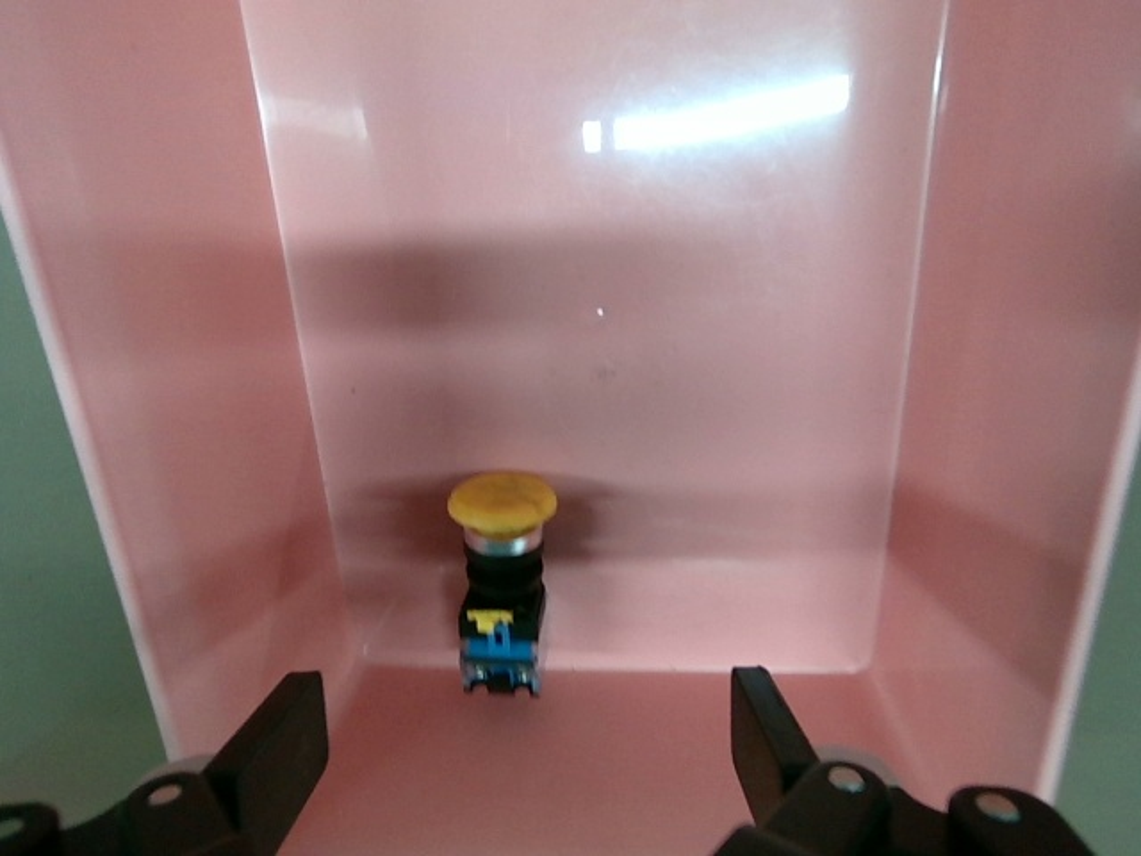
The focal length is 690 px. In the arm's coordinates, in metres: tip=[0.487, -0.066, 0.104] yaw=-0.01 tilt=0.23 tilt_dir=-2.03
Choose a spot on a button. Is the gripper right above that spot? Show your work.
Button: pixel (500, 584)
Going straight down, the gripper lands at: (571, 496)
Gap right in the picture ≈ -0.023 m
Gap up in the picture ≈ -0.020 m
Picture right, in the arm's axes = (cos(yaw), sin(yaw)) = (cos(-0.01), sin(-0.01)) = (1.000, -0.010)
Picture up, in the arm's axes = (-sin(yaw), cos(yaw)) = (0.010, 1.000)
Move = gap right × picture right + gap up × picture up = -0.023 × (1.000, -0.010) + (-0.020) × (0.010, 1.000) = (-0.023, -0.020) m
New position = tip + move = (0.487, -0.066) + (-0.023, -0.020) = (0.464, -0.086) m
Distance to move = √((-0.023)² + (-0.020)²) = 0.030 m
Lined up (within 0.02 m)? 0.030 ≥ 0.02, so no
